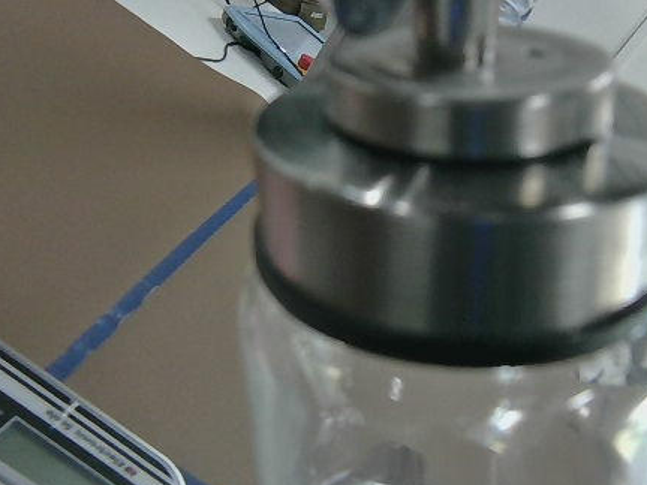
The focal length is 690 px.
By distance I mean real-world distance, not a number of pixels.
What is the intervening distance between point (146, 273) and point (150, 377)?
0.07 metres

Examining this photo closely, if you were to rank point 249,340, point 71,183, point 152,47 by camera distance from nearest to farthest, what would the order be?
point 249,340 → point 71,183 → point 152,47

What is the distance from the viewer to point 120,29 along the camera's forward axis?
24.45 inches

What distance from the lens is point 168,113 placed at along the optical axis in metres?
0.55

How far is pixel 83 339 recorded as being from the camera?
1.112ft

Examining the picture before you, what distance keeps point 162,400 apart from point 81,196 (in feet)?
0.48

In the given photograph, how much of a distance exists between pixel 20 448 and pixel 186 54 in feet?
1.54

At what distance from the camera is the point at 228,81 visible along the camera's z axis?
0.66 metres

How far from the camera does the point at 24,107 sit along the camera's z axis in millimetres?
456

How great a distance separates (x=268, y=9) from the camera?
1184mm

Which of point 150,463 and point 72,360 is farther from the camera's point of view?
point 72,360

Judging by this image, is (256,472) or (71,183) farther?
(71,183)

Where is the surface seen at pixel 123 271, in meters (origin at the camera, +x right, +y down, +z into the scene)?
(-0.108, 0.016, 0.389)

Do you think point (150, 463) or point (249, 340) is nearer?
point (150, 463)

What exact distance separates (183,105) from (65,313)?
272 millimetres

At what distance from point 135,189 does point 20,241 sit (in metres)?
0.10

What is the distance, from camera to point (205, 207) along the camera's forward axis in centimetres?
47.9

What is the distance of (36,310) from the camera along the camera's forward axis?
1.109 ft

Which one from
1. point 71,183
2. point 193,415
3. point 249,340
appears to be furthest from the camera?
point 71,183

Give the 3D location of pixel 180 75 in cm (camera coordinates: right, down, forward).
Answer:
(-12.5, -14.7, 61.5)

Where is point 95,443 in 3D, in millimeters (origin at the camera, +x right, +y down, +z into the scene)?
(-87, 77, 276)

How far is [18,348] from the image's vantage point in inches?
12.48

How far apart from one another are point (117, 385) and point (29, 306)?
56 millimetres
